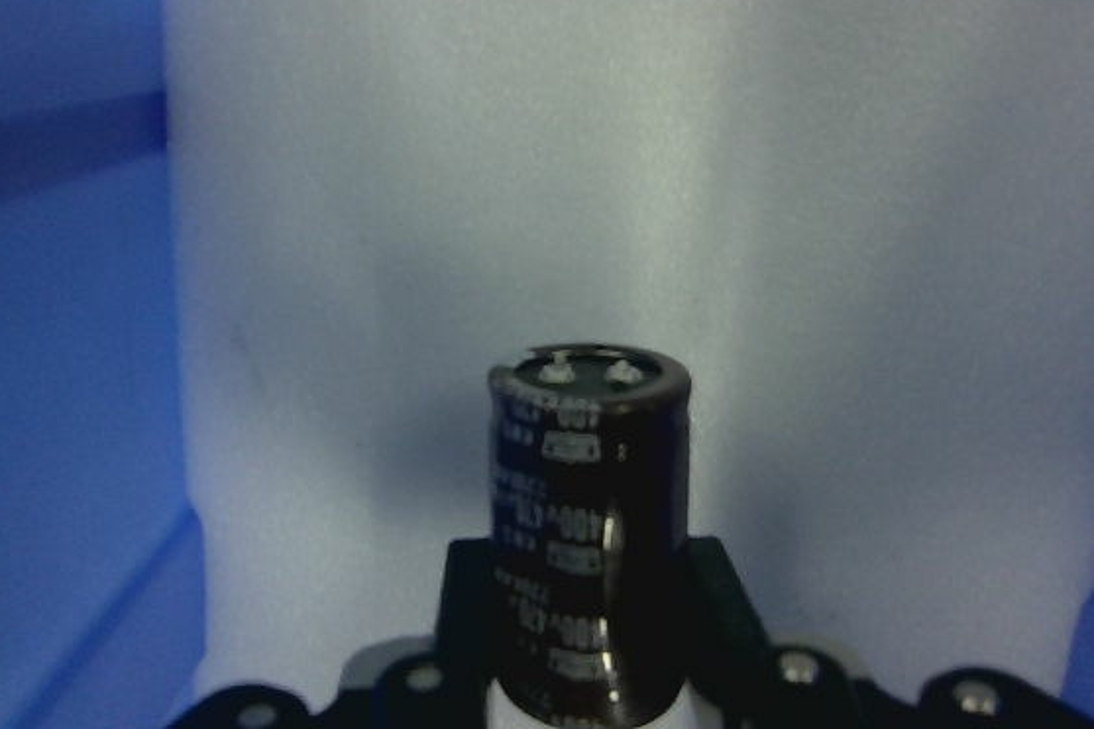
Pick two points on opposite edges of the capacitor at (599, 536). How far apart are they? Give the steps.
Actual size: about 2.8 cm
Edges: (493, 536), (686, 536)
Apparent size = 686 - 493 = 193 px
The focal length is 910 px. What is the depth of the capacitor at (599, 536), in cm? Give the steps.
Distance from the camera = focal length * actual size / apparent size = 910 * 2.8 / 193 = 13.2 cm
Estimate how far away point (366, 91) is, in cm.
16.7
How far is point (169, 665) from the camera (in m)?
0.181
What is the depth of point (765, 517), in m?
0.182
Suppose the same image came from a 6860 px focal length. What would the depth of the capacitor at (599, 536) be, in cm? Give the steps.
Distance from the camera = focal length * actual size / apparent size = 6860 * 2.8 / 193 = 99.5 cm
